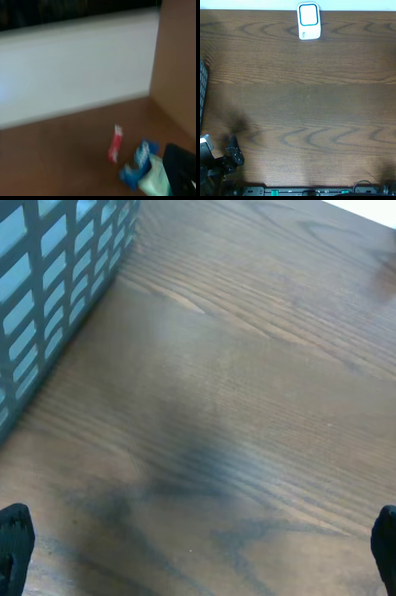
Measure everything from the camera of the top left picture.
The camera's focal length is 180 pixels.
<question>I want to know how far the red packet at <116, 144> is from the camera. (Unit: centimetres)</question>
<answer>about 68.5 centimeters</answer>
<question>Does the spot at pixel <16, 50> appear closer to the camera than the white wall at <34, 81> in this picture? Write 1 for yes and 0 for no.</question>
<answer>1</answer>
<question>How much distance separates the camera from the blue packet at <139, 164> (centimetres)?</question>
<answer>about 59.9 centimeters</answer>
